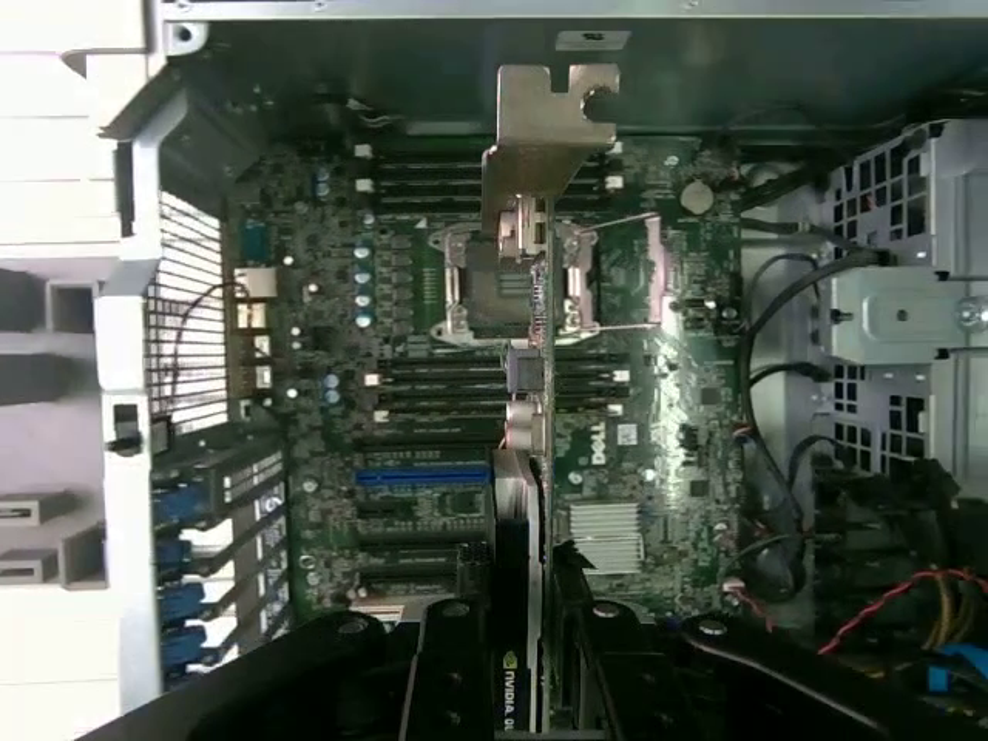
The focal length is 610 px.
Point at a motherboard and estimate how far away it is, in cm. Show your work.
Pixel: (399, 312)
Opposite edges: (258, 380), (734, 374)
Apparent span = sqrt((734 - 258)^2 + (380 - 374)^2) = 476 px
Physical span ≈ 28.9 cm
Depth = focal length * physical span / apparent span = 610 * 28.9 / 476 = 37.0 cm
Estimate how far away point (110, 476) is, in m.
0.223
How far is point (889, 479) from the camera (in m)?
0.332
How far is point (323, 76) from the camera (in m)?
0.284
